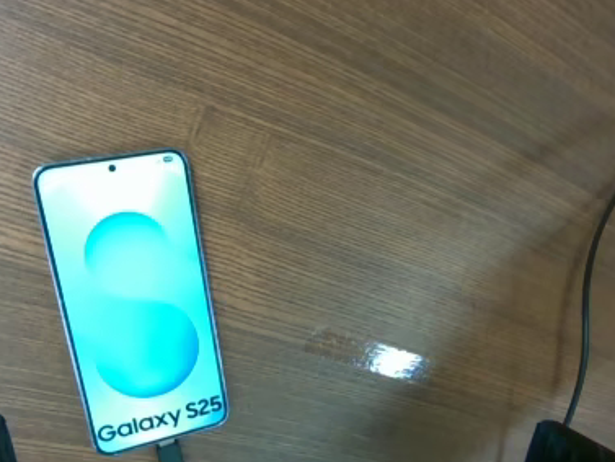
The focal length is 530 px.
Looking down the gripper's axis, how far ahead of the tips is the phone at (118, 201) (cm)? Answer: Approximately 16.3 centimetres.
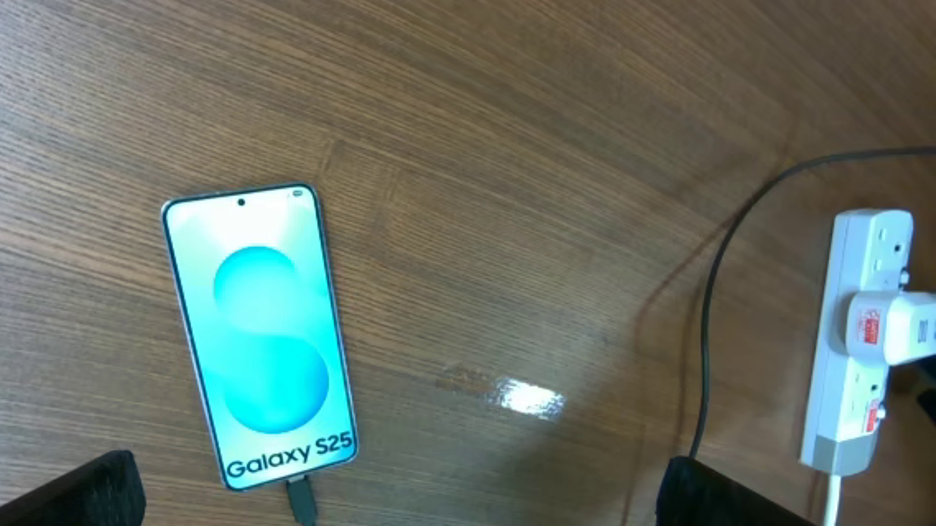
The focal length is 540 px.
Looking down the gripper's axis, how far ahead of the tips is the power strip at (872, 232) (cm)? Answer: Approximately 29.0 centimetres.
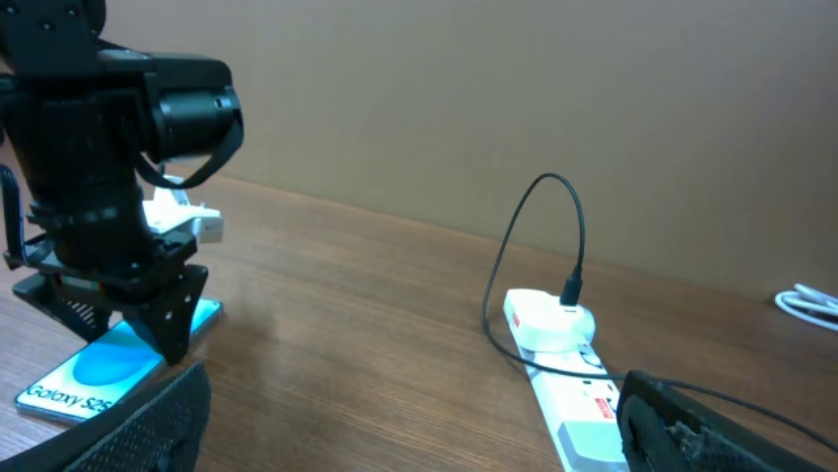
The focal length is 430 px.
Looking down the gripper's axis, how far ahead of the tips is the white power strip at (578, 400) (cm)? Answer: Approximately 17.2 centimetres.
